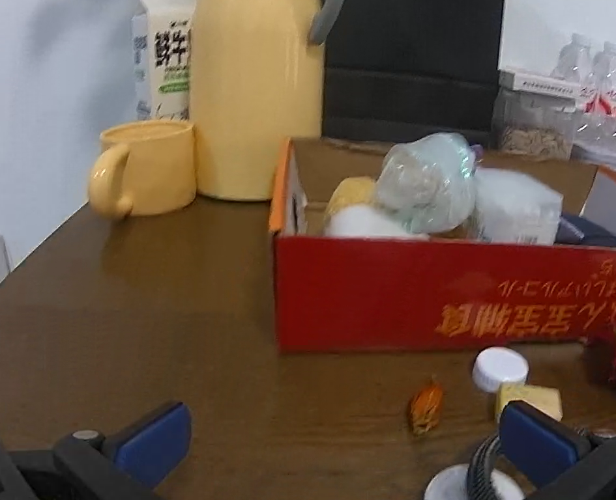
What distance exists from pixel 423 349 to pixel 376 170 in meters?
0.228

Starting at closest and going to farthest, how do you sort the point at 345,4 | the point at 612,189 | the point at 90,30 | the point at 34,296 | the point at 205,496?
the point at 205,496, the point at 34,296, the point at 612,189, the point at 345,4, the point at 90,30

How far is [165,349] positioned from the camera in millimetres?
269

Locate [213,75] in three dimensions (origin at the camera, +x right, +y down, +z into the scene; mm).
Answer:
(-93, -170, 447)

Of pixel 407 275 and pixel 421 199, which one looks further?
pixel 421 199

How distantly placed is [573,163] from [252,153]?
0.329m

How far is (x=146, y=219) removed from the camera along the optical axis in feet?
1.466

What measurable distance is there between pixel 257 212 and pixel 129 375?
0.806ft

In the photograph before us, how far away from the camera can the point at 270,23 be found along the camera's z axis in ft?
1.388

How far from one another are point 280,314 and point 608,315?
19.9 cm

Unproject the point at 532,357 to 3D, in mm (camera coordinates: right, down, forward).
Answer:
(132, 62, 261)

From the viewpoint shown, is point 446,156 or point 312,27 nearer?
point 446,156

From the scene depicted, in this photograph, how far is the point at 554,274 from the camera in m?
0.242

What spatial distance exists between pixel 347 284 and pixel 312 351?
0.047 meters

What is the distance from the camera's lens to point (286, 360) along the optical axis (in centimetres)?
26.2

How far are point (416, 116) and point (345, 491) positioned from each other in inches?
20.01

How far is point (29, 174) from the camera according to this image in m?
0.760

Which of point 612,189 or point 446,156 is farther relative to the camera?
point 612,189

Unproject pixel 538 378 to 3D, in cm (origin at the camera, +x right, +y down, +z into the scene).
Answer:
(12.8, 7.1, 24.3)

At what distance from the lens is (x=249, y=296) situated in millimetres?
324

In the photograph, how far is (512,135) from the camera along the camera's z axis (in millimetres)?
585

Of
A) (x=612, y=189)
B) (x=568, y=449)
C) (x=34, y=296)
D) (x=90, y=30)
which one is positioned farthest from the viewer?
(x=90, y=30)

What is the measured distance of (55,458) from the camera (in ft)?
0.270
